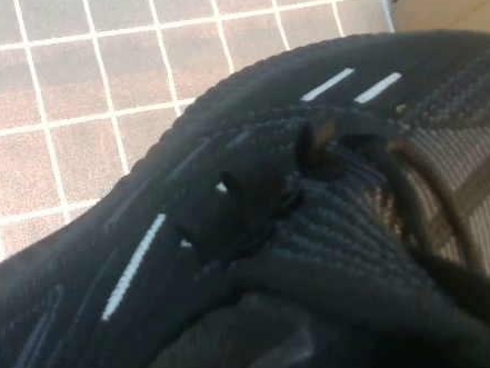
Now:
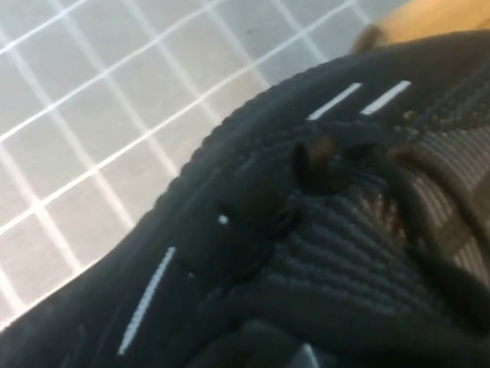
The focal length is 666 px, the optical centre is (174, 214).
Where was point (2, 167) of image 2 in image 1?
out of view
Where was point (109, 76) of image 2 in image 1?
out of view
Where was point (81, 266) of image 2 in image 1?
[158, 21]
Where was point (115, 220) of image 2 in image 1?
out of view
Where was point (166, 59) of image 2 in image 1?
out of view
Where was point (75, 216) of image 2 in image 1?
out of view
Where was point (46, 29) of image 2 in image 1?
out of view
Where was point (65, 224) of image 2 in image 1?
out of view
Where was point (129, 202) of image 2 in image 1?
out of view
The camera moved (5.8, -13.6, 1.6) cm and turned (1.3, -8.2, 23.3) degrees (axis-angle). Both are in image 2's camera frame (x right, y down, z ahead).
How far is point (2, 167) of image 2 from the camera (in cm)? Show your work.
Match in image 1: out of view, so can't triangulate
Estimated depth ≈ 40.5 cm
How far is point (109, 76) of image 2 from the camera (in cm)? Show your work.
Match in image 1: out of view, so can't triangulate
Estimated depth ≈ 41.9 cm
